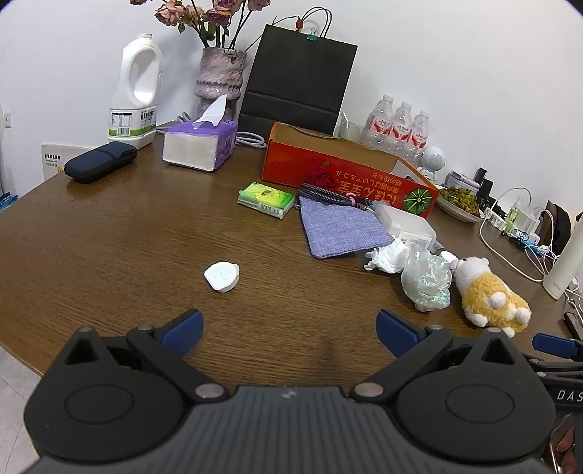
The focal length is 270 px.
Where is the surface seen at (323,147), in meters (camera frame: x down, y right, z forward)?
(-0.237, 0.081, 0.633)

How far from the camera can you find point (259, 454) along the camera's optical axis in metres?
0.040

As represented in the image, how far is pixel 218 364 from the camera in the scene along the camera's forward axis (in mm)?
173

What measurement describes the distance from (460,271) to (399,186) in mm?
204

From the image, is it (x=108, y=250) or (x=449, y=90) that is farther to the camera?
(x=449, y=90)

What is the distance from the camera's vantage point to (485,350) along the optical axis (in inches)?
2.72

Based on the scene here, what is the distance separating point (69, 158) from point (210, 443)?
1.274 m

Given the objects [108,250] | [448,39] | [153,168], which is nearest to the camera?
[108,250]

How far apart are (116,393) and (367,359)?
196 mm

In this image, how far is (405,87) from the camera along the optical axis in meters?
0.688

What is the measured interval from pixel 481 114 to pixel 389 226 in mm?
764

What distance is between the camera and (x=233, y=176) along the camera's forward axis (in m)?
0.444

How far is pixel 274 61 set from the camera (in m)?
0.587

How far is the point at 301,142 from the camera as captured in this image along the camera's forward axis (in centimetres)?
62.9

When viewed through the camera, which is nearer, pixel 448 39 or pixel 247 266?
pixel 247 266

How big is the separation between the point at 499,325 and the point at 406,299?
13.1 centimetres

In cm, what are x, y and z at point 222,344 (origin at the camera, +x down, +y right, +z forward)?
(7.4, -5.0, 18.8)

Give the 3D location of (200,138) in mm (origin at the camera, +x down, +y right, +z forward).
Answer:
(-172, -145, 402)

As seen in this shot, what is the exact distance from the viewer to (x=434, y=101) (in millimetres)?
697

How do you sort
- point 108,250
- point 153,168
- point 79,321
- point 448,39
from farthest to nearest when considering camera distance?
point 448,39, point 153,168, point 108,250, point 79,321

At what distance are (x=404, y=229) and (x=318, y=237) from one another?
0.125 meters

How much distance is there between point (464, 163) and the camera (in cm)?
79.5
